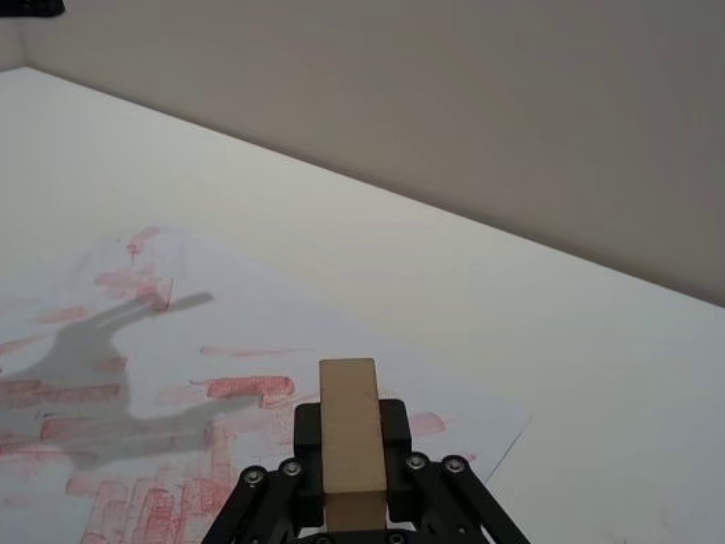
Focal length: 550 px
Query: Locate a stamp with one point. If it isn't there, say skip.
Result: (350, 439)
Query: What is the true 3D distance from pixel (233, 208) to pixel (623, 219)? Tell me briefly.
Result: The distance is about 27.5 cm.
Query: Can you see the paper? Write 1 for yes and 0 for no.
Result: 1
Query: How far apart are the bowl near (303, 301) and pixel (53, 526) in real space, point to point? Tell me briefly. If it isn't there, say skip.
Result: skip
